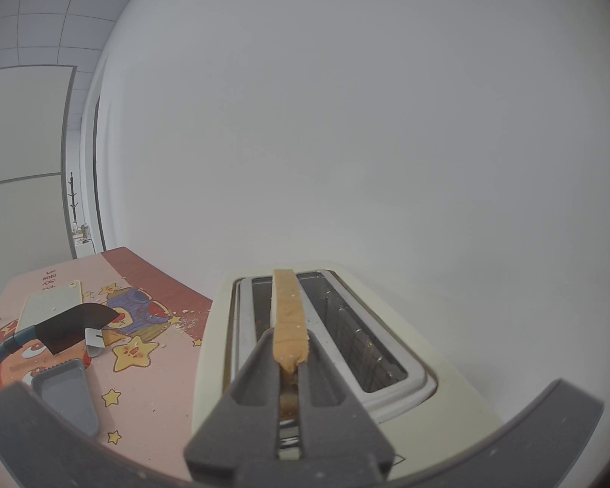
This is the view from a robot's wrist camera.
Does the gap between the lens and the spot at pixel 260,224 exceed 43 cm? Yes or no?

no

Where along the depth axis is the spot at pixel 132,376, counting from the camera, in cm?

The depth is 19.8 cm.

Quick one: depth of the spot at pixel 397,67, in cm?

Roughly 17.1 cm from the viewpoint.

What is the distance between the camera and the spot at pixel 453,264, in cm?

Maybe 19.3 cm.

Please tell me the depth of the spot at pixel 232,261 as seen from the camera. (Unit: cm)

35.9 cm from the camera.

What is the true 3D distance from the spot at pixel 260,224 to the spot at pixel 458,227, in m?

Looks like 0.271 m.

